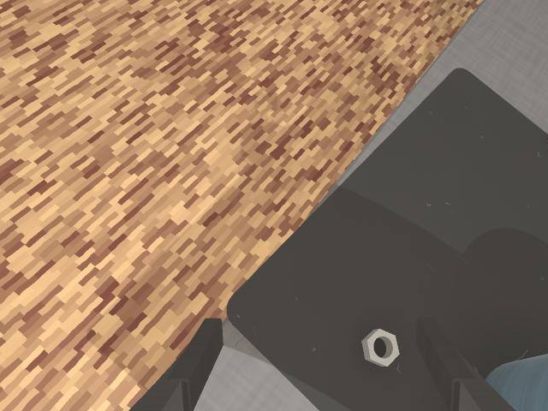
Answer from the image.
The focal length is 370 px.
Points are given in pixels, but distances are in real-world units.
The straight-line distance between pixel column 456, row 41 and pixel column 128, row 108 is 0.95 m.
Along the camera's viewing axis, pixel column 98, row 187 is 0.96 m out.
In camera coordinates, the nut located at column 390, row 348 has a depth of 0.19 m.
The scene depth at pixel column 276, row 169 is 1.05 m.
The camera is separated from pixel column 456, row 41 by 0.29 m.
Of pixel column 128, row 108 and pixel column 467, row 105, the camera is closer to pixel column 467, row 105.
